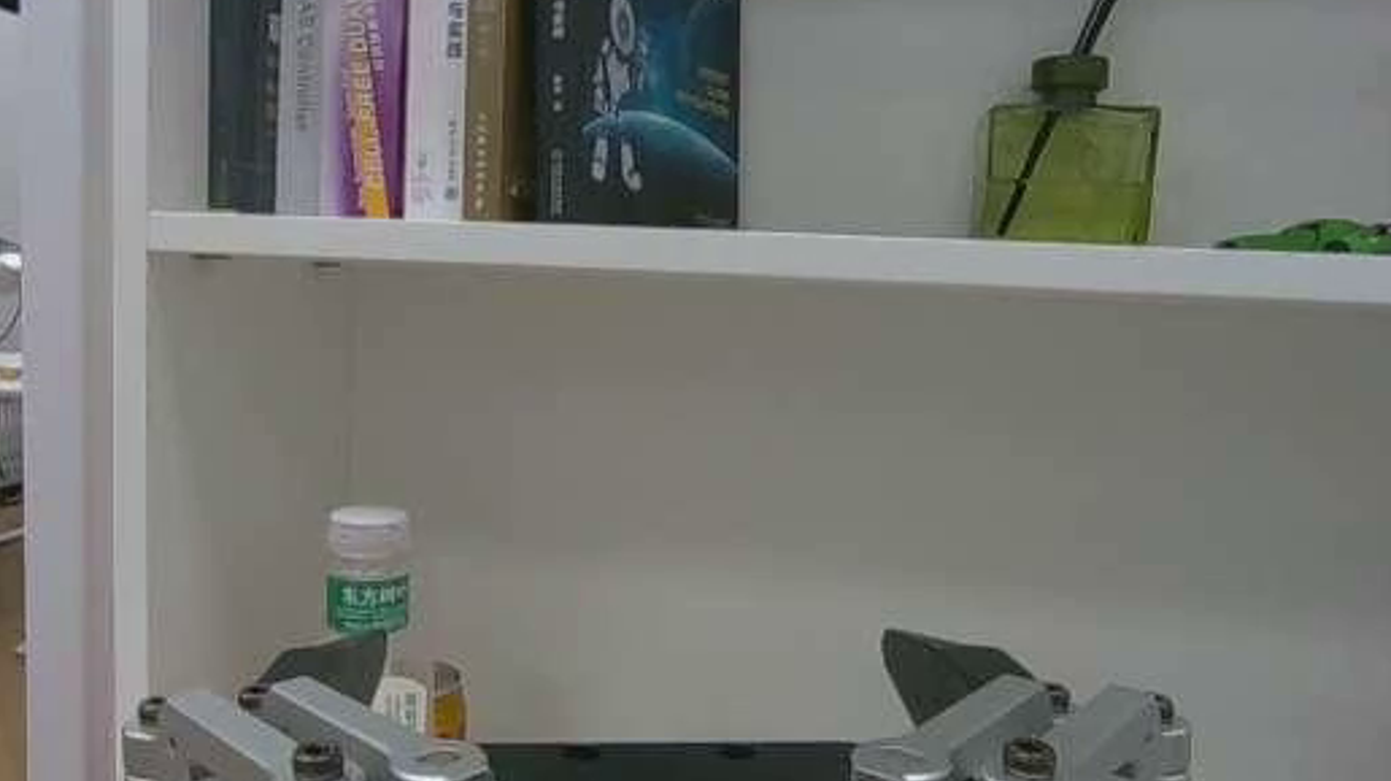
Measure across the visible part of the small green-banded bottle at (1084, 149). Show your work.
True span ≈ 8.7 cm
Opposite edges: (990, 141), (1154, 156)
Span in pixels = √((1154 − 990)² + (156 − 141)²) = 165 px
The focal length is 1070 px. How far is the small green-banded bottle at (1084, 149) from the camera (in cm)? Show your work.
Distance = focal length × true span / span in pixels = 1070 × 8.7 / 165 = 56.4 cm
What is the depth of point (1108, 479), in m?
0.643
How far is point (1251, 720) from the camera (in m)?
0.641
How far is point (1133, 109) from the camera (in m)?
0.581
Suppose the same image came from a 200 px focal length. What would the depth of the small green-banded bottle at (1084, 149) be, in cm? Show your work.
Distance = focal length × true span / span in pixels = 200 × 8.7 / 165 = 10.5 cm
